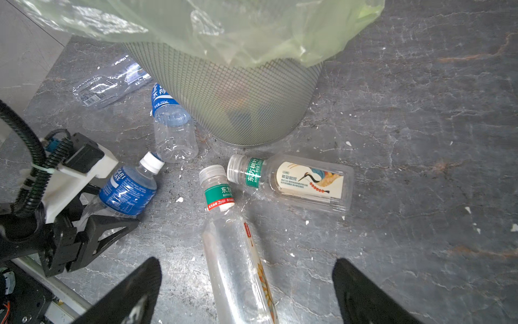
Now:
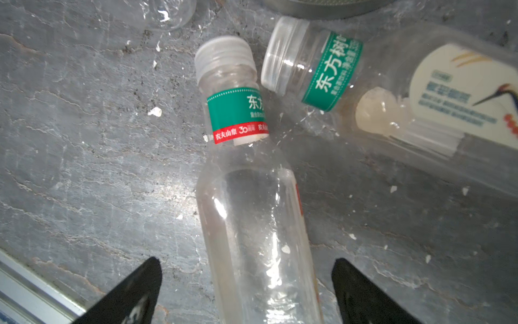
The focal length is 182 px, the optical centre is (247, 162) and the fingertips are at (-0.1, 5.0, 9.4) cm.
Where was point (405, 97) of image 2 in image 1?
[276, 181]
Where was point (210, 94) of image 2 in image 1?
[206, 189]
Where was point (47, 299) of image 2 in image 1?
out of view
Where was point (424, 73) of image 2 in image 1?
[280, 172]
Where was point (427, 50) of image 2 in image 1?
[279, 164]
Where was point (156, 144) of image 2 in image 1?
[180, 217]
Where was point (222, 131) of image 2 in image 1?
[211, 204]
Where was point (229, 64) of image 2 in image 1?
[213, 176]
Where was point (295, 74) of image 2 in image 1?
[240, 175]
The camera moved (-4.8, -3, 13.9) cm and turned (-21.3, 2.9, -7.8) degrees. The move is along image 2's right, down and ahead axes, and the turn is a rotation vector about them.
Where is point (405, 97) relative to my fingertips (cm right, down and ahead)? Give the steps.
Match in image 1: (276, 181)
Lens distortion: small
Corrected for the turn = (276, 181) rotated by (21.3, -2.9, 7.8) degrees = (269, 116)
Parallax in x = 269 − 405 = -136 px
Pixels from centre = 269 − 247 = 22 px
Depth = (focal length × move right − pixels from centre × move ahead) / parallax = (182 × (-4.8) − 22 × 13.9) / (-136) = (-873.6 − 305.8) / (-136) = -1179.4 / (-136) = 8.7 cm
Right of the camera ≈ 7.6 cm
Down from the camera ≈ -2.9 cm
From the fingertips = (right, down, depth) − fingertips = (7.6, -2.9, 8.7) − (-0.1, 5.0, 9.4) = (7.7, -7.9, -0.7) cm
Between the fingers? no
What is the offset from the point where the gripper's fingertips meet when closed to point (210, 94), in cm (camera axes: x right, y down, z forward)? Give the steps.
Match in image 1: (206, 189)
Lens distortion: small, but non-square pixels can throw off triangulation
Depth by eye ≈ 11.2 cm
Right of the camera ≈ -2.3 cm
Down from the camera ≈ -3.9 cm
From the fingertips = (right, down, depth) − fingertips = (-2.3, -3.9, 11.2) − (-0.1, 5.0, 9.4) = (-2.2, -8.9, 1.8) cm
Between the fingers? no
